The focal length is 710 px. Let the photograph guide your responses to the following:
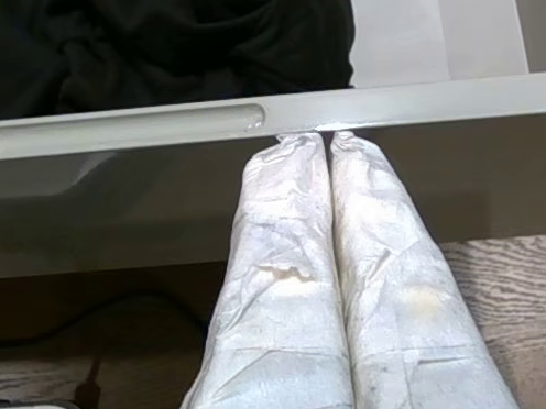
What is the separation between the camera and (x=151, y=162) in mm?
325

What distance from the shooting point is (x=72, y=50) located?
0.436 metres

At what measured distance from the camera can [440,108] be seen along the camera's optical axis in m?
0.305

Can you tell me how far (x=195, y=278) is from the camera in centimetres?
91.3

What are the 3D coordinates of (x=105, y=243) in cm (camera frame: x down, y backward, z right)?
(2.5, -45.1, -10.6)

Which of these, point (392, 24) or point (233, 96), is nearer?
point (233, 96)

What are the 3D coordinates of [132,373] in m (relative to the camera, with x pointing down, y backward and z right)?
(0.210, -0.879, -0.173)

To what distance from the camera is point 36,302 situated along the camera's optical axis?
2.997 feet

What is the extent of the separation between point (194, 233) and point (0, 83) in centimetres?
16.2

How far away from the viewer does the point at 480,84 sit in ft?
1.010

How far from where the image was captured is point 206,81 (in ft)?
1.370

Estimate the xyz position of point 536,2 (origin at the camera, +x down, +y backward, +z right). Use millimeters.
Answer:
(-141, -496, 185)

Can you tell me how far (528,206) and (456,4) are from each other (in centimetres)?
19.7

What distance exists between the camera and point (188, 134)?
1.016 feet

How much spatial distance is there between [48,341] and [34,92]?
534mm

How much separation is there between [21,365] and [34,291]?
95mm

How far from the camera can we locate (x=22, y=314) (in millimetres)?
910

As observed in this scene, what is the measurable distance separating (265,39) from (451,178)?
132 millimetres

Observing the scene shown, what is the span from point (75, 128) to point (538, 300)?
70.2 cm
